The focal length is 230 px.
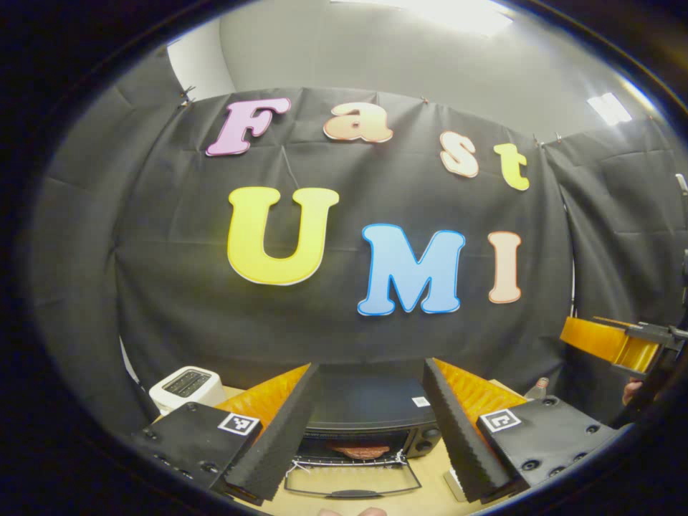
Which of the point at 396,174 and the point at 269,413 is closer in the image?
the point at 269,413

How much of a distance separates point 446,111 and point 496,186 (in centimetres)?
46.1

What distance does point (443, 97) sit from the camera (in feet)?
2.766

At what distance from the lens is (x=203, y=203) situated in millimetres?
663

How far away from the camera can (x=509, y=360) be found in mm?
684

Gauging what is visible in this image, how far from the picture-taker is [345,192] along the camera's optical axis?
2.327 ft

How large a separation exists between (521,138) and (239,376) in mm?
1757

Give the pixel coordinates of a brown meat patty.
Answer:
(357, 451)

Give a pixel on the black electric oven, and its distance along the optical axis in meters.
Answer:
(366,400), 0.406 meters

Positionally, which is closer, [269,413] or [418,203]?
[269,413]

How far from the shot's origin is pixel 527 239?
74.3 cm

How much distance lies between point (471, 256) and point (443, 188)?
294 mm

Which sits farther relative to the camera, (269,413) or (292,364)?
(292,364)

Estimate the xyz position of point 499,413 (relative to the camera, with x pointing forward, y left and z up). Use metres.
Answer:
(0.054, -0.059, -0.071)

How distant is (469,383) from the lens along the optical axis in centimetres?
9.5

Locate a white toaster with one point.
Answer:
(187, 387)

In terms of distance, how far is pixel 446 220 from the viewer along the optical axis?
726 mm

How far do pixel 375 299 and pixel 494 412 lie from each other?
2.074ft

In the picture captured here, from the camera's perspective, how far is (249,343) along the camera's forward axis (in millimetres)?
639

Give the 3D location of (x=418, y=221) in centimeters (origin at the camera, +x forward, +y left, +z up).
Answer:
(71.7, -24.4, 13.7)
